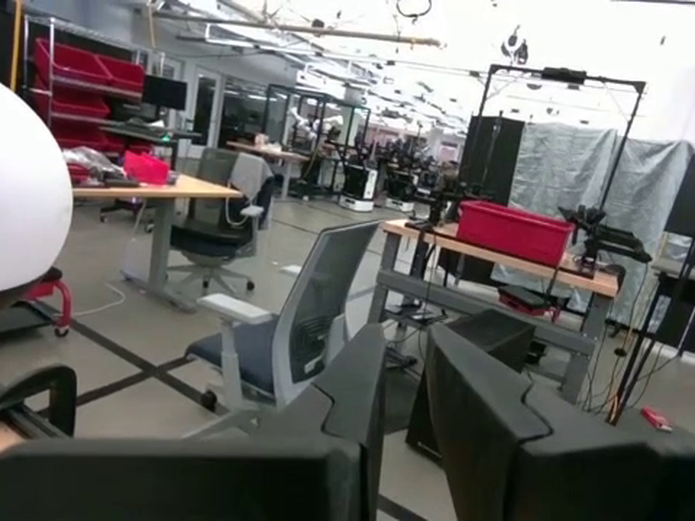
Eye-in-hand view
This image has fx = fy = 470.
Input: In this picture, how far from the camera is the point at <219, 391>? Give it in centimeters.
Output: Around 209.0cm.
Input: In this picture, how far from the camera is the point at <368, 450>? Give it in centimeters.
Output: Around 6.0cm.
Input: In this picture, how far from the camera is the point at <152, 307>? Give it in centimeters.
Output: Around 284.5cm.
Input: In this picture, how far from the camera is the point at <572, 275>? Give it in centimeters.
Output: Around 217.2cm.
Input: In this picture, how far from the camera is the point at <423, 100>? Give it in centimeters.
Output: Around 514.9cm.
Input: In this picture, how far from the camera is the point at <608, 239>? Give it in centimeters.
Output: Around 242.2cm.
